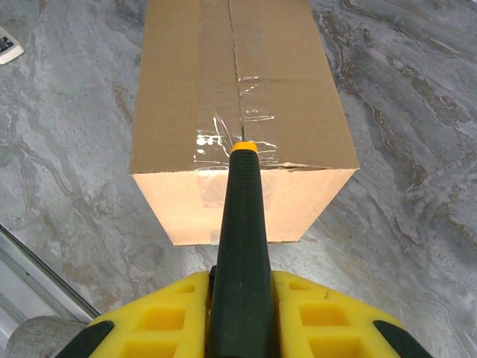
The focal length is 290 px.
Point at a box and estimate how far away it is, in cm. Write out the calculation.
Location: (229, 65)
Opposite edges: (135, 122), (346, 122)
Apparent size = 346 − 135 = 211 px
Actual size ≈ 13.7 cm
Distance from the camera = focal length × actual size / apparent size = 290 × 13.7 / 211 = 18.8 cm
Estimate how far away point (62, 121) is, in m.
0.377
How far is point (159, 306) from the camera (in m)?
0.066
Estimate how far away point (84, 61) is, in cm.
41.2
